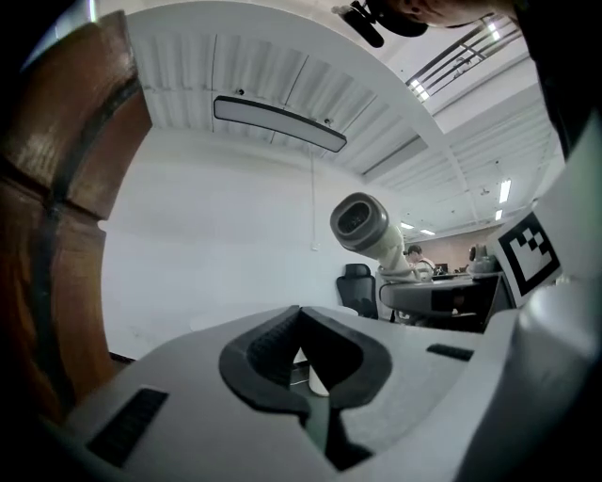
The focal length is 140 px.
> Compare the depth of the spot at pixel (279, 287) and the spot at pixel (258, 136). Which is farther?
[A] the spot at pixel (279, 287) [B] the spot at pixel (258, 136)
[B] the spot at pixel (258, 136)
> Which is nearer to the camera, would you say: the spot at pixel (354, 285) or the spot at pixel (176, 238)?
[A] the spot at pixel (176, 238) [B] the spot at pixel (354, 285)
[A] the spot at pixel (176, 238)
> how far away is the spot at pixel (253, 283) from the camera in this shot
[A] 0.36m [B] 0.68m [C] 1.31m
[C] 1.31m
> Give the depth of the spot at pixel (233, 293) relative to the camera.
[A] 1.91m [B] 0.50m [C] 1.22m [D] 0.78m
[C] 1.22m
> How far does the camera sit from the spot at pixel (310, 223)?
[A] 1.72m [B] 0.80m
[A] 1.72m
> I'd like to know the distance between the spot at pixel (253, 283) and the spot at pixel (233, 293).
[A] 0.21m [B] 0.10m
[A] 0.21m
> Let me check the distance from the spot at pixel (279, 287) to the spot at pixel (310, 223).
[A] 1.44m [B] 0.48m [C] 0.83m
[C] 0.83m
